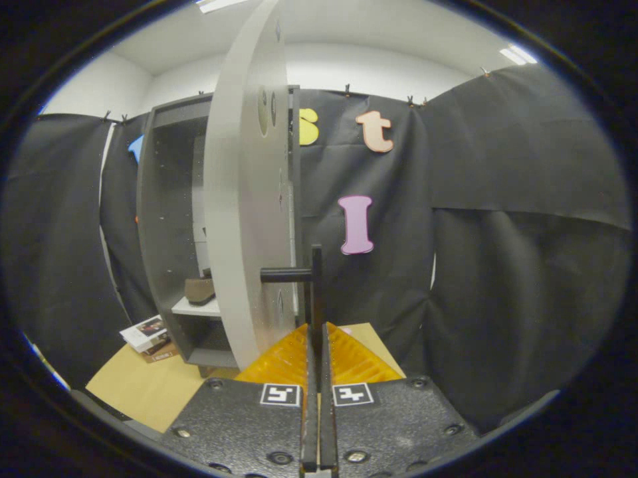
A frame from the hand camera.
Prompt: Find the distance between the shoe cabinet seen at (x=163, y=219) and the camera.
Options: 18.9 inches | 30.1 inches
Response: 18.9 inches

Prompt: What is the depth value of the pale shelf seen at (x=189, y=309)?
Options: 18.9 inches | 31.3 inches
Response: 18.9 inches

Prompt: The shoe cabinet seen at (x=163, y=219) is how far from the pale shelf seen at (x=189, y=309)?
Options: 7.4 inches | 18.9 inches | 11.8 inches | 30.3 inches
Response: 11.8 inches

